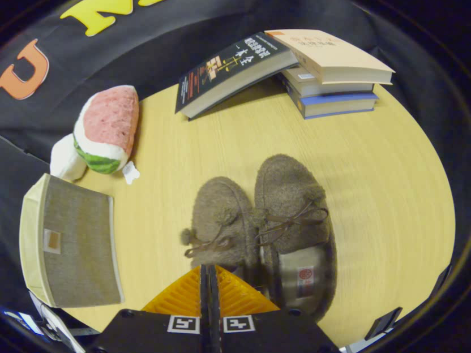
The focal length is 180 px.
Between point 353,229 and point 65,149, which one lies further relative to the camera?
point 65,149

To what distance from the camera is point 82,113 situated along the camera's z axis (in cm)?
29.0

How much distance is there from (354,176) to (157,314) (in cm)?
28.3

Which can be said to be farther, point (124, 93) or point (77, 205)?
point (124, 93)

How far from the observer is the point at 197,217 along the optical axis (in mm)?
227

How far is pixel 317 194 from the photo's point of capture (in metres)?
0.155

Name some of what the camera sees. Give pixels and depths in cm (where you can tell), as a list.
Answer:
- storage box (72, 244): 18.4 cm
- bench (378, 173)

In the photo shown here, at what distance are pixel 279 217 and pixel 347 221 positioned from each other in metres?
0.112

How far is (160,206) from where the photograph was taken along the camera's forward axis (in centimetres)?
29.4

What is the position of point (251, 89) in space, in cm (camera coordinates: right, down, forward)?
(4.3, -22.9, 37.1)

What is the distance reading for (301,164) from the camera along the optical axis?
21.2 centimetres

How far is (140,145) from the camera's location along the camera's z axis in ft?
1.262

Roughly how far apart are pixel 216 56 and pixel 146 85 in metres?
0.338

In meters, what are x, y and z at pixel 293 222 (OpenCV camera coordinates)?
(0.056, 0.048, 0.163)

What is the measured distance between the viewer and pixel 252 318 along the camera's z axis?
0.059m

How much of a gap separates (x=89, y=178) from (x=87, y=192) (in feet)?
0.615

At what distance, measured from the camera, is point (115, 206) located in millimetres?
322

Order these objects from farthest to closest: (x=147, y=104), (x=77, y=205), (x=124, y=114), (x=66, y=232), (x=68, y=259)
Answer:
(x=147, y=104) → (x=124, y=114) → (x=77, y=205) → (x=66, y=232) → (x=68, y=259)
